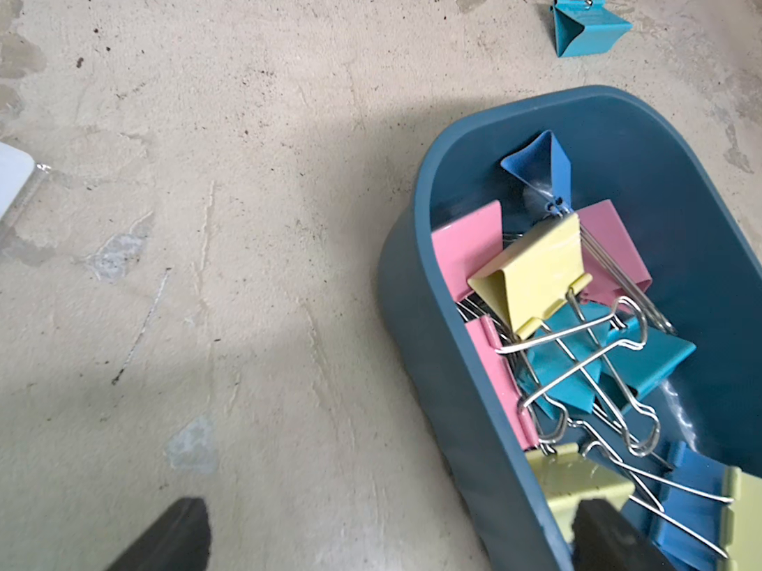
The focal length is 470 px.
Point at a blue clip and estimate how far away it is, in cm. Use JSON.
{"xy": [587, 28], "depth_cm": 29.9}
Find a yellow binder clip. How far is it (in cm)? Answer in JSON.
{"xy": [527, 280], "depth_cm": 18.9}
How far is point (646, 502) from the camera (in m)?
0.208
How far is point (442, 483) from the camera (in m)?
0.183
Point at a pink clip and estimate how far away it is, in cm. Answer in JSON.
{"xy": [601, 219], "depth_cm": 23.1}
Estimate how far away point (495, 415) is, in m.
0.128
